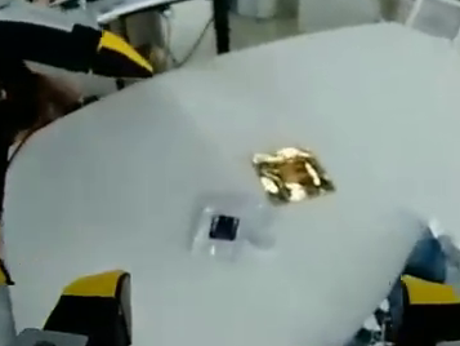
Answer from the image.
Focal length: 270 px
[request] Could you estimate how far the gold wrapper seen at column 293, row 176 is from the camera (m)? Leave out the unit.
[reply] 0.254
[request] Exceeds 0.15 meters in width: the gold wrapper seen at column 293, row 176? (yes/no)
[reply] no
